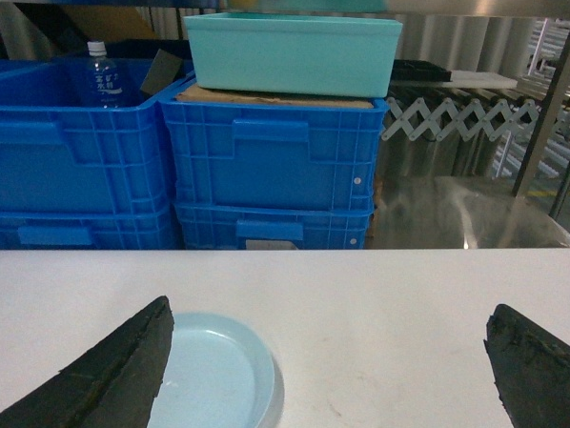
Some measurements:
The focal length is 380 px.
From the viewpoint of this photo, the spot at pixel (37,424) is 2.4 in away.
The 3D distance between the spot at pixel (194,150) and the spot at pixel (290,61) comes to 7.5 in.
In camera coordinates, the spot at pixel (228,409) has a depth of 13.4 in.
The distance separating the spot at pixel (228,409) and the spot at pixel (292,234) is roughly 11.8 in.
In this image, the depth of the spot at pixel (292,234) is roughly 23.4 in.
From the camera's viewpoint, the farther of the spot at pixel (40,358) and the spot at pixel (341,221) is the spot at pixel (341,221).
